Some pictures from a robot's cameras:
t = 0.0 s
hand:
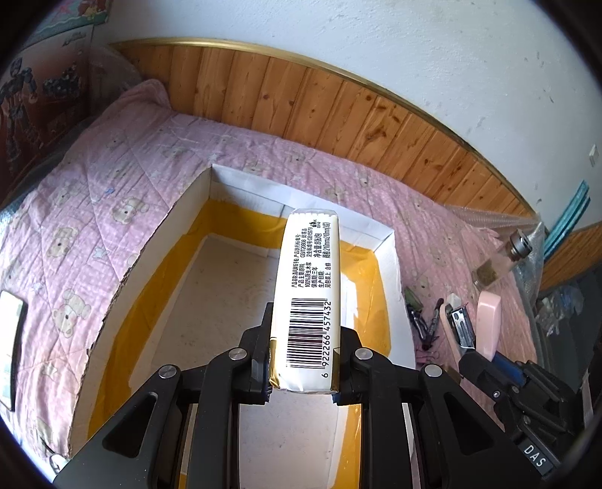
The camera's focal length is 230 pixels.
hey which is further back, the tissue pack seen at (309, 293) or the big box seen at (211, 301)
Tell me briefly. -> The big box is the more distant one.
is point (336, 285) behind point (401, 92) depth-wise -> no
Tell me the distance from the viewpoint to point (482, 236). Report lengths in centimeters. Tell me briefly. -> About 64.8cm.
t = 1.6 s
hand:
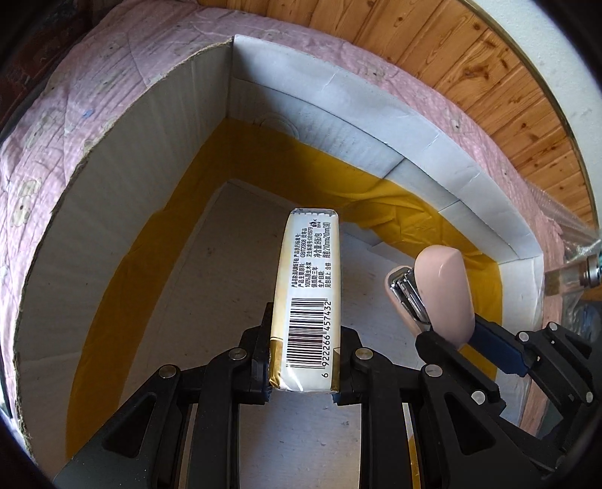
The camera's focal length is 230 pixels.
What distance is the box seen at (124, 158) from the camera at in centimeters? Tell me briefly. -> Somewhere near 4.9cm.
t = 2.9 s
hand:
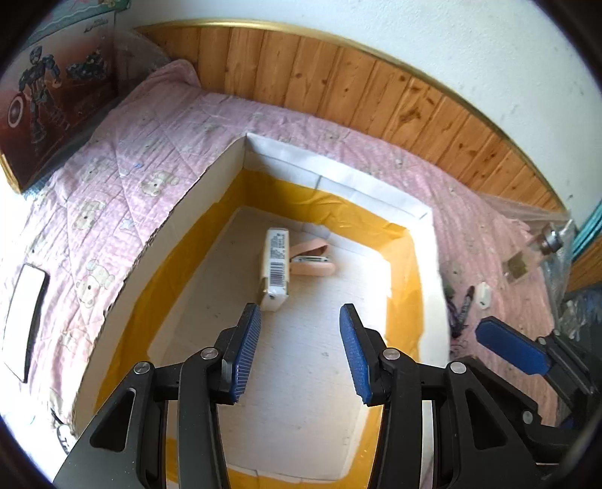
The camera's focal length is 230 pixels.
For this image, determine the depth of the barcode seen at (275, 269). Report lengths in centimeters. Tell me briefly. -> Depth: 21.5cm.
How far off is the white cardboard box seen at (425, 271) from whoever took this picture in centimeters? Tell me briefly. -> 20.3cm or so.
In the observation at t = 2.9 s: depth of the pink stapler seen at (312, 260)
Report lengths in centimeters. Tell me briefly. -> 27.1cm or so.
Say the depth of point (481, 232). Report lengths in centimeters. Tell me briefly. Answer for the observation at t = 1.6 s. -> I'd estimate 10.8cm.
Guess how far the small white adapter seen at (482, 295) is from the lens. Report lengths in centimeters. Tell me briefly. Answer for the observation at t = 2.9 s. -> I'd estimate 31.7cm.
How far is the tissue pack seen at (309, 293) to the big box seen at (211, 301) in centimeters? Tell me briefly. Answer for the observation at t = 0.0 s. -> Just about 20.9cm.
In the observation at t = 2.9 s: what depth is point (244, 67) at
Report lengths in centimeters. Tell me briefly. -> The camera is 44.9cm from point (244, 67).
